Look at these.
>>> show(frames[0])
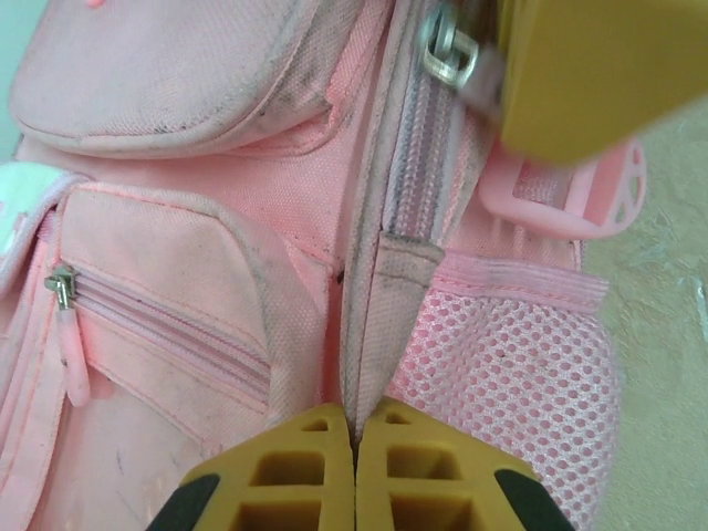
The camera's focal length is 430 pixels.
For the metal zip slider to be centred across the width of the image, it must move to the left.
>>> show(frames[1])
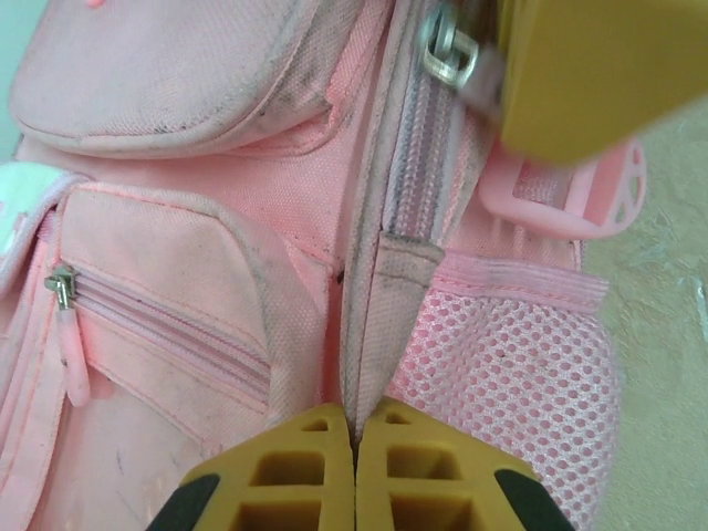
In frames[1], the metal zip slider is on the right.
